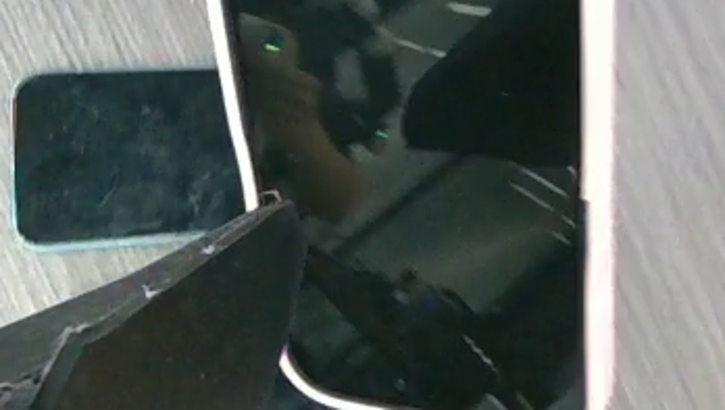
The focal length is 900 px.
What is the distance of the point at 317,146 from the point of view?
0.18 m

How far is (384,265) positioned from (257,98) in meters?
0.04

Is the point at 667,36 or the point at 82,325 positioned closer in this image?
the point at 82,325

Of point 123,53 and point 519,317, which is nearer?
point 519,317

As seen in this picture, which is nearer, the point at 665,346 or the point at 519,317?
the point at 519,317

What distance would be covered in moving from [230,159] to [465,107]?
0.796 feet

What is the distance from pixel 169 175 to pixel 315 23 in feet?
0.76

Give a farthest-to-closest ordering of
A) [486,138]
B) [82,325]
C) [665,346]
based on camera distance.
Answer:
[665,346]
[486,138]
[82,325]

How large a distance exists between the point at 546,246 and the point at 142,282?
7.4cm

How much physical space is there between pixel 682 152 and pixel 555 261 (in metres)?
0.29

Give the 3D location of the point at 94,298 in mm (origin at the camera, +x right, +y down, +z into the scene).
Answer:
(-30, 10, 114)

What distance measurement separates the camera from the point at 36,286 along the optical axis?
38.7 centimetres

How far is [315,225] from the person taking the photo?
18.6 cm

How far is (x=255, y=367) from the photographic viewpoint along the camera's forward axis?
0.460 feet

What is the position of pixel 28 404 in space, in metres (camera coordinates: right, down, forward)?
(-0.028, 0.017, 0.086)

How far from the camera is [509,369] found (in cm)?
17.8

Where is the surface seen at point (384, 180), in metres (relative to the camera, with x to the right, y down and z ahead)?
(0.005, -0.005, 0.173)

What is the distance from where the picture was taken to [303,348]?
201 mm

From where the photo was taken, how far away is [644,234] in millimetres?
422

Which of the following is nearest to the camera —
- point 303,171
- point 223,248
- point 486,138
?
point 223,248

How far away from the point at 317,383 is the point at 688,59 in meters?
0.30

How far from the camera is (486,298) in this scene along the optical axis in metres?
0.17

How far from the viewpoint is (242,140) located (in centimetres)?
18.6
